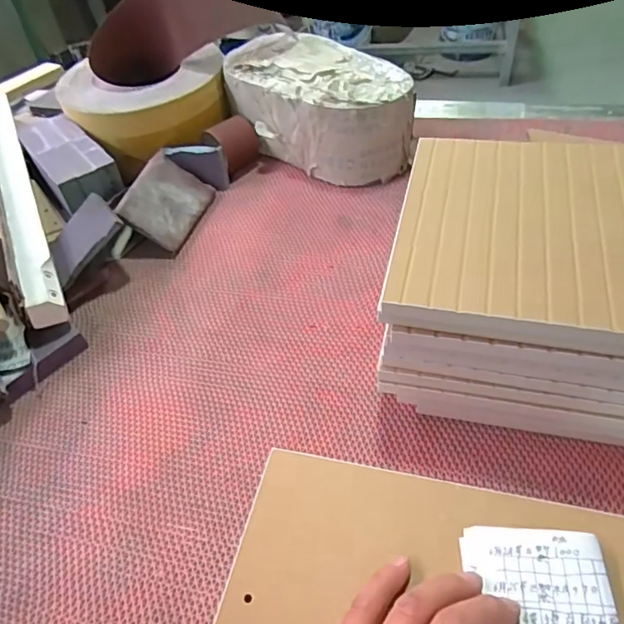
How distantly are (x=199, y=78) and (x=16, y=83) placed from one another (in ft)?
1.269

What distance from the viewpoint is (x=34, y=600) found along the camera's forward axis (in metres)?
0.411

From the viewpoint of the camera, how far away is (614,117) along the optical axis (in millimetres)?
738

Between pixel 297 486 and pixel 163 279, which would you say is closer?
pixel 297 486

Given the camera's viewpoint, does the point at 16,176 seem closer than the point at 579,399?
No

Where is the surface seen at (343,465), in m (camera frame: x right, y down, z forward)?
(0.022, 0.105, 0.352)

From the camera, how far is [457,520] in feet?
1.036

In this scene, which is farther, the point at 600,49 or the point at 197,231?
the point at 600,49

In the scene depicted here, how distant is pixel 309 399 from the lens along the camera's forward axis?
53.1 cm

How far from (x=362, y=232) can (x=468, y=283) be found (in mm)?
272

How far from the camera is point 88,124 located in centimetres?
70.6

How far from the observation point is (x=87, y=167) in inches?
24.82

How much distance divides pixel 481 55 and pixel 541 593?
2266 mm

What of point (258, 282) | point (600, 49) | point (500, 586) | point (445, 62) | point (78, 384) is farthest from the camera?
point (445, 62)

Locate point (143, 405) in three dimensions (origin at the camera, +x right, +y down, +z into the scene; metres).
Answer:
(-0.174, 0.096, 0.529)

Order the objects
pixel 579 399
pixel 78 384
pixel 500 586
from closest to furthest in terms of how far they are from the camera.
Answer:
pixel 500 586 → pixel 579 399 → pixel 78 384

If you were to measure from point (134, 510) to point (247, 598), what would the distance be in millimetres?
201

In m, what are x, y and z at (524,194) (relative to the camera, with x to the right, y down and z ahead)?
(0.180, -0.100, 0.436)

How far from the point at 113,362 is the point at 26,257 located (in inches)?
5.81

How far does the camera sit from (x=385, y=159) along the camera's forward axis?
2.271 ft

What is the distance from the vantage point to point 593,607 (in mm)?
270

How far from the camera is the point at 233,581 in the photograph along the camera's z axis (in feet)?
0.993

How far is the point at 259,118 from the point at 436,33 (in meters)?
1.984
